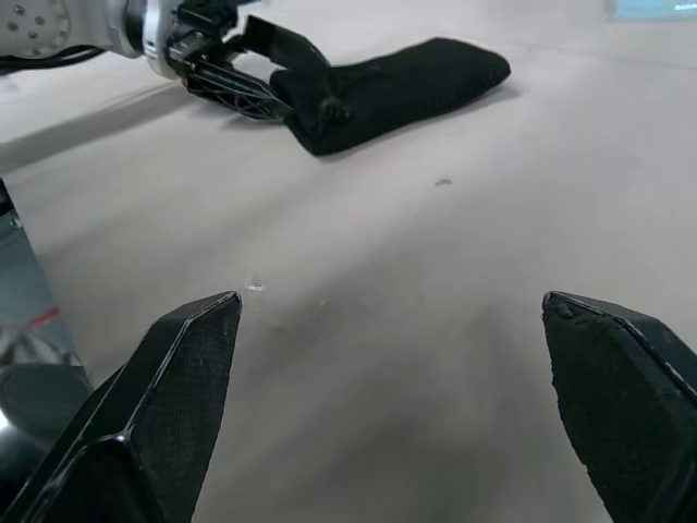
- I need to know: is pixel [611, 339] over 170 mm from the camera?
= no
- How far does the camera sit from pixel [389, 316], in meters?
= 0.154
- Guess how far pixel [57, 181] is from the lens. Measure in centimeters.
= 28.6
